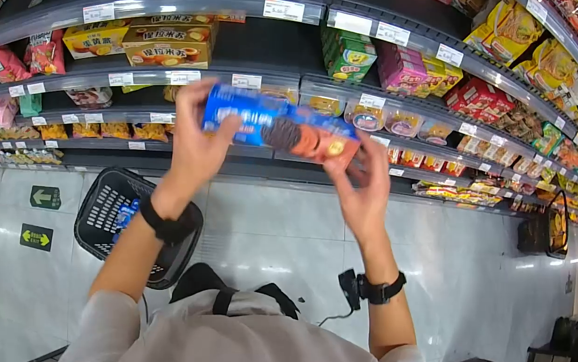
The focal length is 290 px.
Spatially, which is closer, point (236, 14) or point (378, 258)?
point (378, 258)

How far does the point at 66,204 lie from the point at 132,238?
62.23 inches

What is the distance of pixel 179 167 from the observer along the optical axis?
350 mm

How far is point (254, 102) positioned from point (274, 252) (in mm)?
1310

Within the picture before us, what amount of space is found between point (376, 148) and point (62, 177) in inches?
72.67

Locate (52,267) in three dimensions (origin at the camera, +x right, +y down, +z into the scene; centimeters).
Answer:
(-142.4, 51.7, 125.3)

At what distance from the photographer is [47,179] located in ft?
4.559

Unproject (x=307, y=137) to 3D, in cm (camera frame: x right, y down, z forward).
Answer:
(2.5, -5.7, 38.0)

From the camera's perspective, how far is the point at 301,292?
154.7 cm

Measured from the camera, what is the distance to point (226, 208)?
1561 millimetres

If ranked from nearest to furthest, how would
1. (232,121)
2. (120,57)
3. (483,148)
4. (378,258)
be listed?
(232,121) → (378,258) → (120,57) → (483,148)

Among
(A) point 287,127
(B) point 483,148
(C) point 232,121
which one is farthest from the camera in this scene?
(B) point 483,148

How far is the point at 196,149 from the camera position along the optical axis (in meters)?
0.338

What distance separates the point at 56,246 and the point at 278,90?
1.592m

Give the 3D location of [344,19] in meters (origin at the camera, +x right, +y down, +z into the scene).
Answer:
(0.134, -0.349, 0.550)

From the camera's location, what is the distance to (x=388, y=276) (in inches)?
16.11

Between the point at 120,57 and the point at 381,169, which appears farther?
the point at 120,57

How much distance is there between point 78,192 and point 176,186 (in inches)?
61.62

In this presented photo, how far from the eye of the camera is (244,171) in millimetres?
1495

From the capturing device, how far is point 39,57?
58.9 cm

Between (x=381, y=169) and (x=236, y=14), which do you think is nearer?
(x=381, y=169)

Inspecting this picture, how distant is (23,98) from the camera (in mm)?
785

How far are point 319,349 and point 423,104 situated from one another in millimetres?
844
